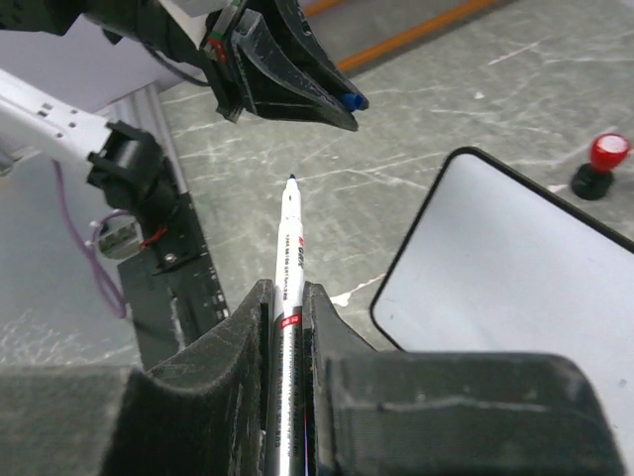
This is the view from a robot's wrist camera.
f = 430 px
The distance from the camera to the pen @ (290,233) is 159 millimetres.
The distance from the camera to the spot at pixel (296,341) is 121 millimetres.
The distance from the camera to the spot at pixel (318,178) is 594 millimetres.
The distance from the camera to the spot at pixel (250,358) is 87 millimetres.
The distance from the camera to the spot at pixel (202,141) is 677 millimetres.
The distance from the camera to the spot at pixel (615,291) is 285 millimetres.
